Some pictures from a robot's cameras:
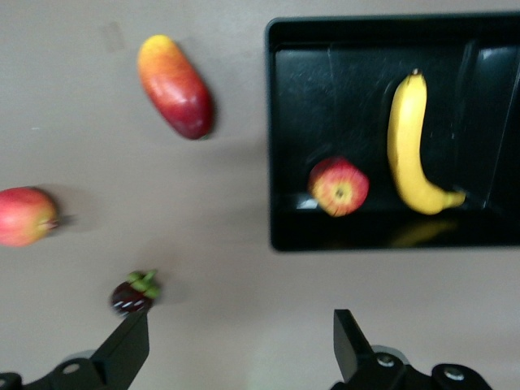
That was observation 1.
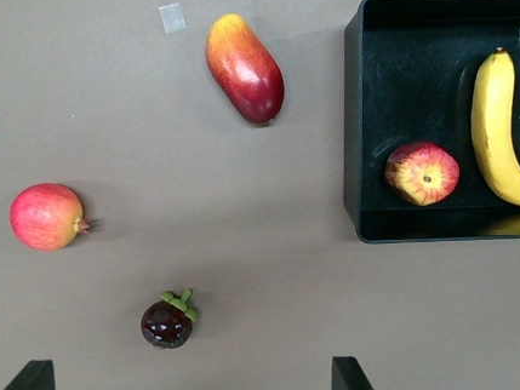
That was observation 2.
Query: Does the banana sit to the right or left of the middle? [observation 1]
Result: Right.
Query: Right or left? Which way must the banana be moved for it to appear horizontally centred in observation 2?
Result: Left.
